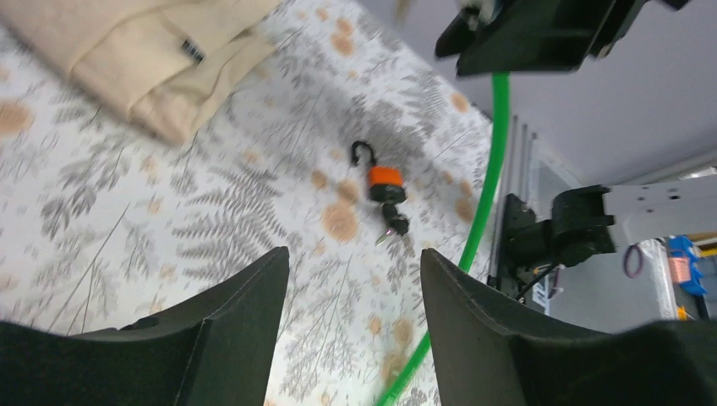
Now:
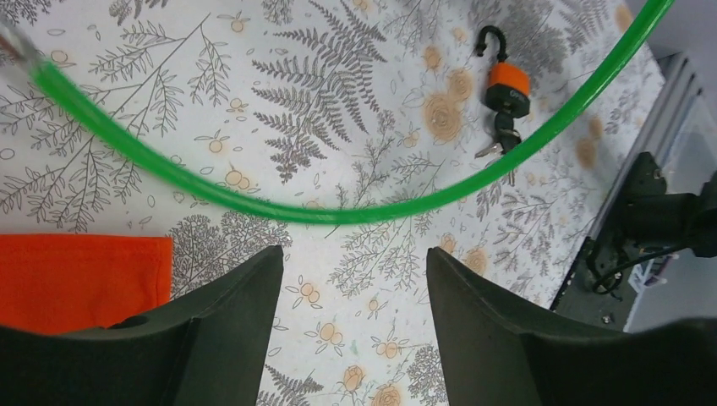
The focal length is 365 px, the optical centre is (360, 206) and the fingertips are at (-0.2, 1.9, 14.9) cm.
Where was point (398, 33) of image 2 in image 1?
[286, 169]
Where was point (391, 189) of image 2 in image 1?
[314, 294]
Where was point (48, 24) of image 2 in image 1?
out of view
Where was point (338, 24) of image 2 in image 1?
[236, 179]
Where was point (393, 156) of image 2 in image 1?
[308, 268]
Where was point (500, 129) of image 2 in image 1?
[389, 217]
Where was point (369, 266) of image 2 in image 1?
[312, 367]
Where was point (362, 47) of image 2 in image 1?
[260, 190]
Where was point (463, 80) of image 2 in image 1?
[349, 188]
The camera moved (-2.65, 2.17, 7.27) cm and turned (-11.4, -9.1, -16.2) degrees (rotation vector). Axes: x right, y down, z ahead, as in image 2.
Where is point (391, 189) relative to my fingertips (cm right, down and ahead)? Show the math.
In image 1: (314, 294)
Lens distortion: small
Without the rotation = (314, 294) rotated by (11.4, 9.1, 16.2) degrees = (360, 212)
Disparity in x = 360 - 391 = -31 px
Pixels from centre = 360 - 360 = 0 px
Depth = (focal length * move right - pixels from centre * move ahead) / disparity = (365 * (-2.65) - 0 * 7.27) / (-31) = (-967.25 - 0) / (-31) = -967.25 / (-31) = 31.2 cm
Right of the camera = (x - centre x) * depth / focal length = (391 - 360) * 31.2 / 365 = 2.6 cm
Down from the camera = (y - centre y) * depth / focal length = (189 - 206) * 31.2 / 365 = -1.5 cm
Offset = (right, down, depth) - fingertips = (2.6, -1.5, 31.2) - (-0.2, 1.9, 14.9) = (2.8, -3.4, 16.3) cm
Between the fingers? no
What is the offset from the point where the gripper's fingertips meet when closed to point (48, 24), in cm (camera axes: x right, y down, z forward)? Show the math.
In image 1: out of view, so can't triangulate
Depth by eye: about 20.8 cm
Right of the camera: about -18.0 cm
Down from the camera: about -10.5 cm
Offset = (right, down, depth) - fingertips = (-18.0, -10.5, 20.8) - (-0.2, 1.9, 14.9) = (-17.8, -12.4, 5.9) cm
Between the fingers? no
